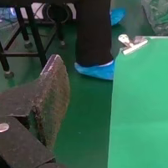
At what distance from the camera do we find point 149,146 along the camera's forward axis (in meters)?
0.632

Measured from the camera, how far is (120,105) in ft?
2.359

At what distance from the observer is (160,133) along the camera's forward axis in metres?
0.651

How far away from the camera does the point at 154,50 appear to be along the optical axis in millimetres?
839

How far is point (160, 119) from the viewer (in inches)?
26.60

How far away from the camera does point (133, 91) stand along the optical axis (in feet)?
2.438
